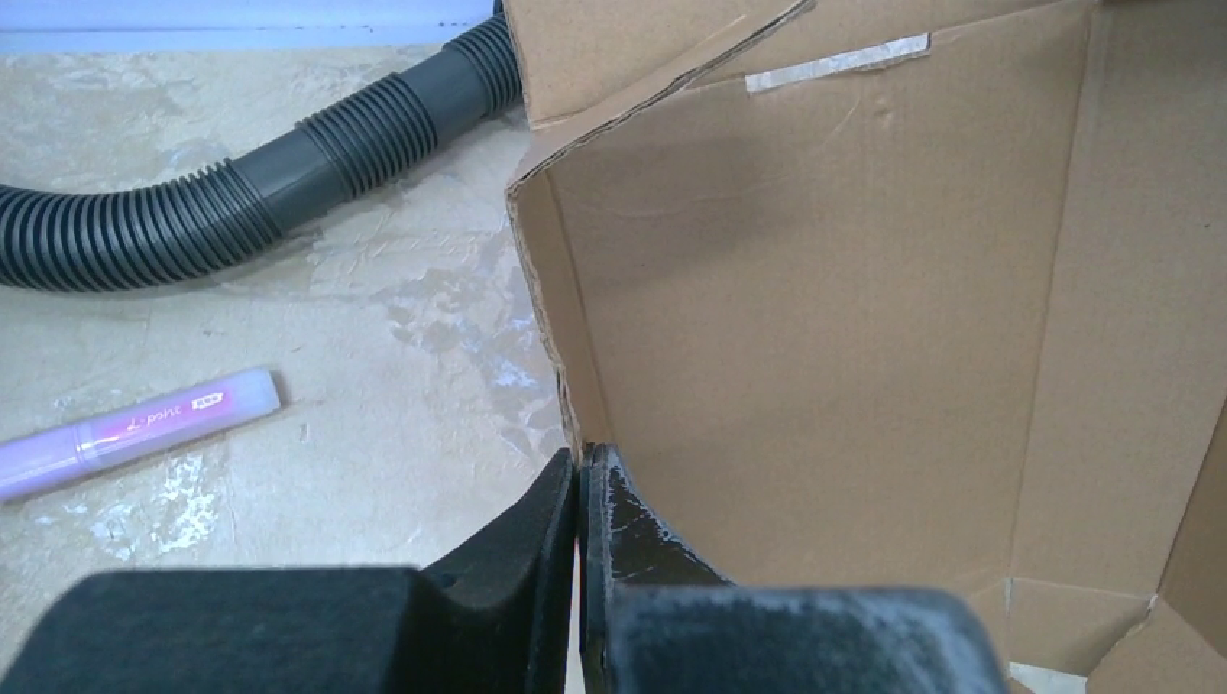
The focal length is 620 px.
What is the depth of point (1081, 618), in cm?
24.2
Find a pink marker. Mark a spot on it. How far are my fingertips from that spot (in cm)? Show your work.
Where the fingertips would meet: pixel (589, 454), depth ≈ 14.8 cm
Pink marker: pixel (96, 444), depth ≈ 27.0 cm
Forward = object depth − fingertip depth = 27.0 − 14.8 = 12.2 cm
Right of the fingertips ≈ -22.4 cm
Down from the fingertips ≈ 1.6 cm
Distance = √(forward² + right² + down²) = √(12.2² + (-22.4)² + 1.6²) = 25.6 cm
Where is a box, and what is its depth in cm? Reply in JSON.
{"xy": [876, 249], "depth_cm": 18.2}
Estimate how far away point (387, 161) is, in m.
0.337
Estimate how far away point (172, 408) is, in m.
0.281
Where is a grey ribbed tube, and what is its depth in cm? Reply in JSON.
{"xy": [159, 234], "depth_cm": 28.8}
